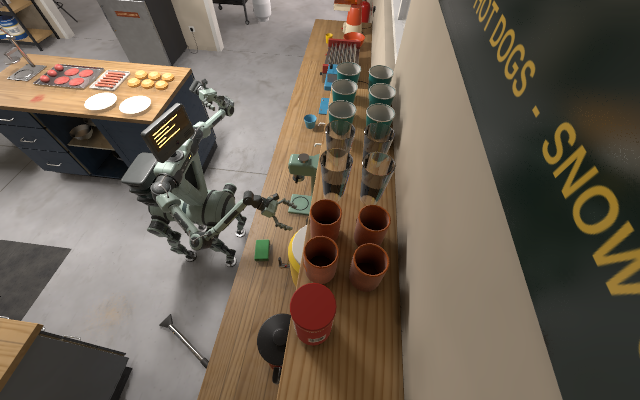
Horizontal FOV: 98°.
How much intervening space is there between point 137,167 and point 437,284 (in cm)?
179.0

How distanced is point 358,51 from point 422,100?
207.9 cm

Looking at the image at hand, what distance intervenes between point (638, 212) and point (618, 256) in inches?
1.05

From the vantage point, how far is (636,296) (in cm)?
14.8

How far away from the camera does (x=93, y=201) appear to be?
8.799 ft

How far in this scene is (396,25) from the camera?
1.661 meters

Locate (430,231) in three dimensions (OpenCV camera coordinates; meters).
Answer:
(0.203, 0.058, 0.515)

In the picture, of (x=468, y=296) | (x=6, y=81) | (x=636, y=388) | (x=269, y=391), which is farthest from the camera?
(x=6, y=81)

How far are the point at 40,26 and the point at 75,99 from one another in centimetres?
391.0

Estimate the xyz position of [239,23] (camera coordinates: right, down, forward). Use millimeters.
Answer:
(-1419, -3112, 4957)

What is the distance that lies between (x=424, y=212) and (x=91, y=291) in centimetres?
265.8

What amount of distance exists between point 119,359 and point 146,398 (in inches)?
12.26

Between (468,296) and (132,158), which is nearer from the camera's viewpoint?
(468,296)

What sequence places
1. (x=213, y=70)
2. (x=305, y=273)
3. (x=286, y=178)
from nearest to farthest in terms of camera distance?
(x=305, y=273) → (x=286, y=178) → (x=213, y=70)

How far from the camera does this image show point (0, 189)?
274.2 centimetres

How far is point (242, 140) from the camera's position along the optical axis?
126.58 inches

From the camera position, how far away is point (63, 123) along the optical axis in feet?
7.837

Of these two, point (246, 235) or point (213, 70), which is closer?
point (246, 235)

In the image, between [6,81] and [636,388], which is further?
[6,81]

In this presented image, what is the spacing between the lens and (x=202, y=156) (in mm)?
2829

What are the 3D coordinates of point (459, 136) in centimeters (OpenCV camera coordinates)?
(21.6, -9.8, 43.5)

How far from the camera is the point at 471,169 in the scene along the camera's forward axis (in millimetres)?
383

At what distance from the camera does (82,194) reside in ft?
8.948
